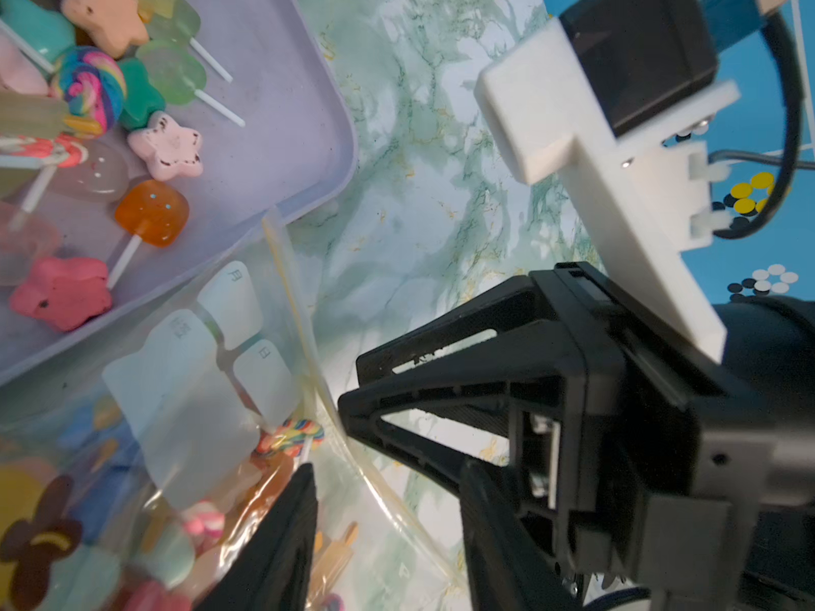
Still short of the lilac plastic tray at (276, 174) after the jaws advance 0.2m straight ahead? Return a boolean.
False
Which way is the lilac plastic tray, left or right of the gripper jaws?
Left.
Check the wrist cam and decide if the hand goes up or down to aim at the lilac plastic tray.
Up.
